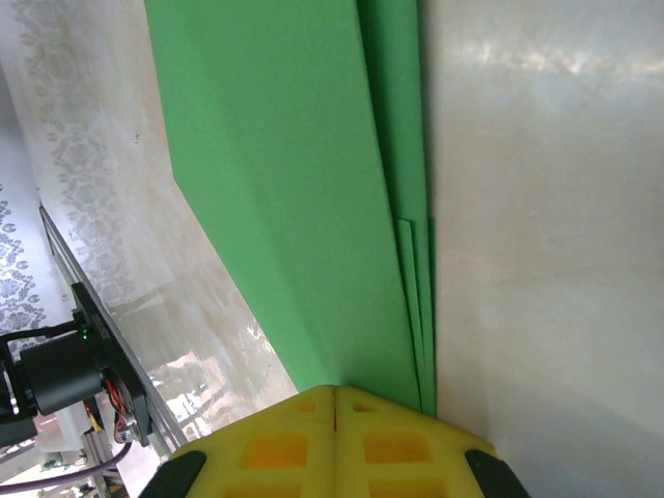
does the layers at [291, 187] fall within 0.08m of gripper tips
yep
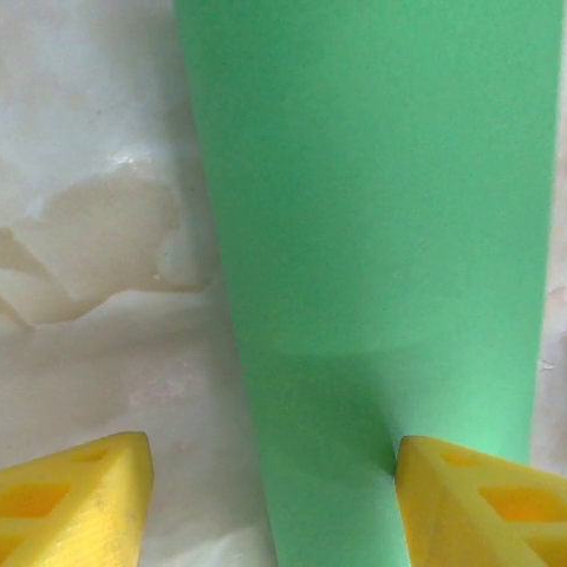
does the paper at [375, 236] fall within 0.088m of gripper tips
yep
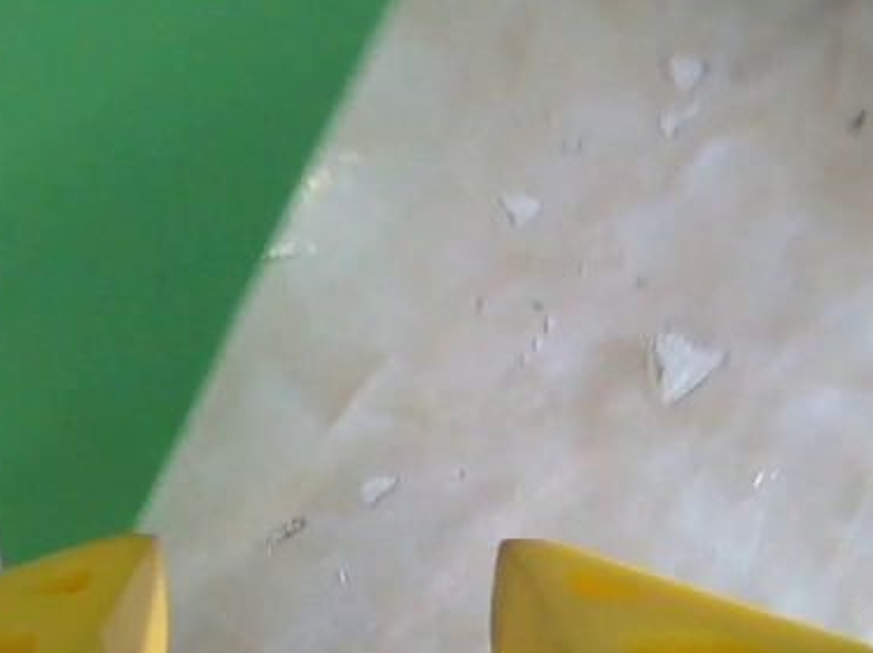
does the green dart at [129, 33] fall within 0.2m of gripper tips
yep
